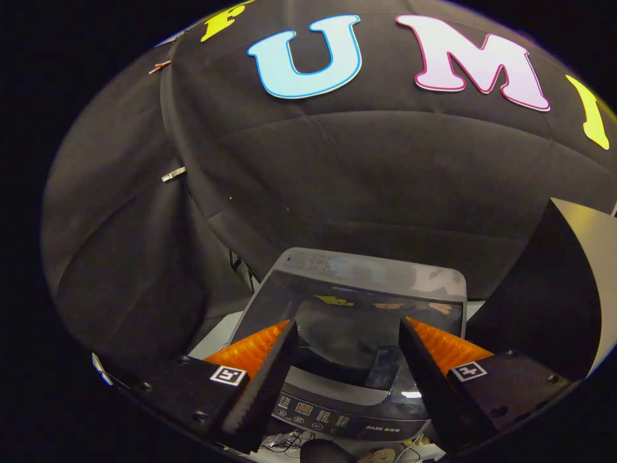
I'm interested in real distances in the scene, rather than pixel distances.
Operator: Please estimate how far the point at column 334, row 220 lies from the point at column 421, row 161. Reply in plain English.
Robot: Around 0.346m.
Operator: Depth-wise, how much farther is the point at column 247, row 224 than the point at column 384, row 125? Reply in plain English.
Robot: The point at column 247, row 224 is farther by 0.480m.
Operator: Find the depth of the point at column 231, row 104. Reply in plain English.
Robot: I'd estimate 0.513m.
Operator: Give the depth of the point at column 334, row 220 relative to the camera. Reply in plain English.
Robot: Around 0.674m.
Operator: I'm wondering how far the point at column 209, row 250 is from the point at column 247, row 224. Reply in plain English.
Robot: Looks like 0.289m.
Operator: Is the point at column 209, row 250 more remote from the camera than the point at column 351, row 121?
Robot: Yes.
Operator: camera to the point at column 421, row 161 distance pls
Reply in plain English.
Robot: It's roughly 0.421m from the lens.
